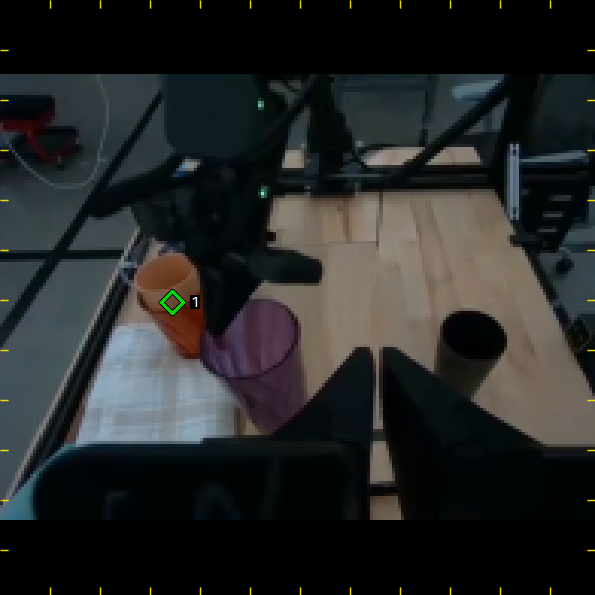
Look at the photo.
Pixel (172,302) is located 0.439 m from the end effector's fingertips.
